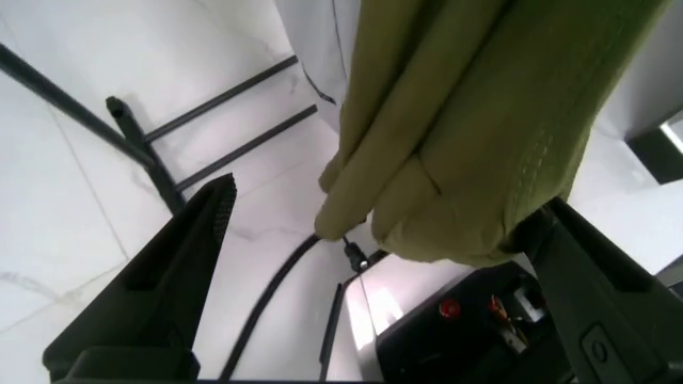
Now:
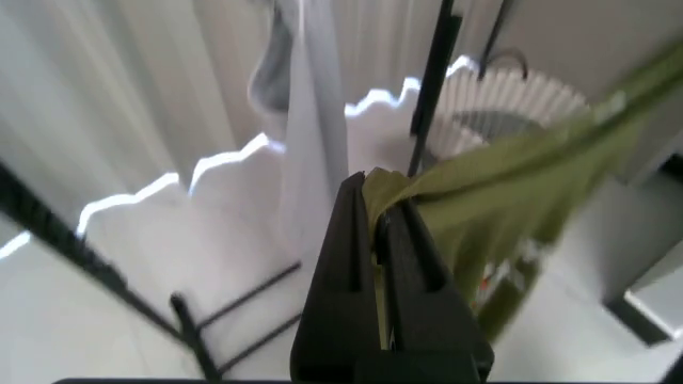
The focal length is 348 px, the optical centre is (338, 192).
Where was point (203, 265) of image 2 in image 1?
[149, 64]
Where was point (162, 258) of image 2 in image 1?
[93, 52]
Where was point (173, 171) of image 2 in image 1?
out of view
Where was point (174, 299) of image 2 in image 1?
[111, 106]
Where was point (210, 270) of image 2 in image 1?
[159, 71]
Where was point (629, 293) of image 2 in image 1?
[665, 125]
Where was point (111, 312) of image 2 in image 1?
[32, 115]
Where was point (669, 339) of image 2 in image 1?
out of view
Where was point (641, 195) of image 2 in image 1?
out of view
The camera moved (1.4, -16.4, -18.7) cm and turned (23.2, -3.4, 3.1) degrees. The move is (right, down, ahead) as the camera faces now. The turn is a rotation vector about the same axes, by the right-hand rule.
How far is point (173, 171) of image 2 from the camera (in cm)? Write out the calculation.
Match in image 1: out of view, so can't triangulate
Depth ≈ 128.6 cm
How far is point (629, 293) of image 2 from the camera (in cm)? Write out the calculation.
Match in image 1: (665, 125)
Lens distortion: small
With the camera's turn undone = (665, 125) rotated by (-23.2, 3.4, -3.1) degrees = (704, 249)
Shift in x = 704 − 629 = 75 px
Pixels from centre = 704 − 338 = 366 px
Depth = (focal length × move right − pixels from centre × move ahead) ÷ shift = (348 × 1.4 − 366 × (-18.7)) ÷ 75 = (487.2 − (-6844.2)) ÷ 75 = 7331.4 ÷ 75 = 97.8 cm
